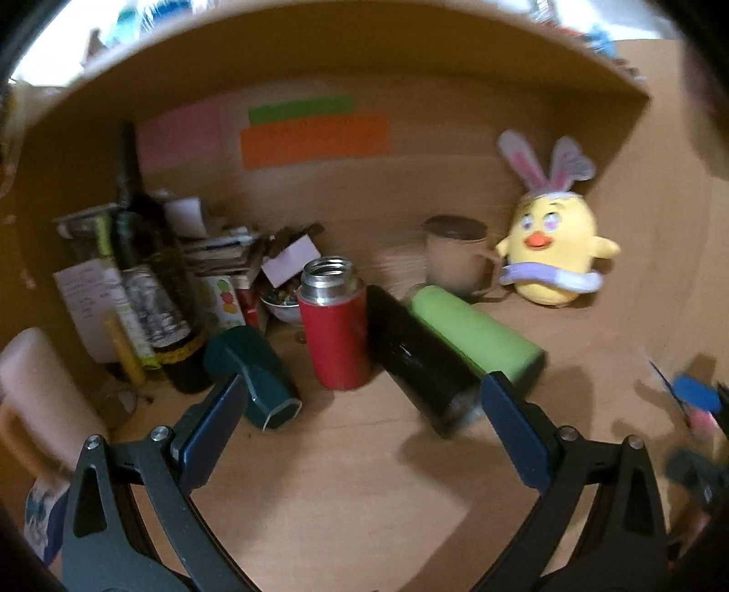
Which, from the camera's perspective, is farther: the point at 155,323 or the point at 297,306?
the point at 297,306

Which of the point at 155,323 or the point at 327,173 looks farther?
the point at 327,173

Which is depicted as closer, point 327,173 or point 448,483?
point 448,483

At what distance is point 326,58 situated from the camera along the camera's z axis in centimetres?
24.7

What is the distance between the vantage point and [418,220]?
0.422 m

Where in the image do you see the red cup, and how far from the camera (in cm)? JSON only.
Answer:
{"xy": [335, 324], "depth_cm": 23.5}

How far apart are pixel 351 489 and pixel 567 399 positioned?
235mm

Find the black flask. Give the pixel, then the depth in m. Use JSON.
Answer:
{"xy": [419, 360], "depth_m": 0.232}

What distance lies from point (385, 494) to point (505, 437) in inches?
5.62

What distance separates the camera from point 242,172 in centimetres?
34.4

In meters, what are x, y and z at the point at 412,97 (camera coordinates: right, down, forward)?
(0.069, -0.285, 0.326)

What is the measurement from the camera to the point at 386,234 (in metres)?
0.425

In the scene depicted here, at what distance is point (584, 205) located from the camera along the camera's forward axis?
0.309 metres

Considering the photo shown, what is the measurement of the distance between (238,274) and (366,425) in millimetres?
217

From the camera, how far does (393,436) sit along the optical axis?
0.225 metres

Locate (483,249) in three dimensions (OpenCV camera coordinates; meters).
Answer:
(0.161, -0.062, 0.351)

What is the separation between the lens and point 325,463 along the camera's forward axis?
0.203 meters

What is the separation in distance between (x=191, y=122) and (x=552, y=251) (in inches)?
21.41

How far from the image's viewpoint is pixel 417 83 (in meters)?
0.315
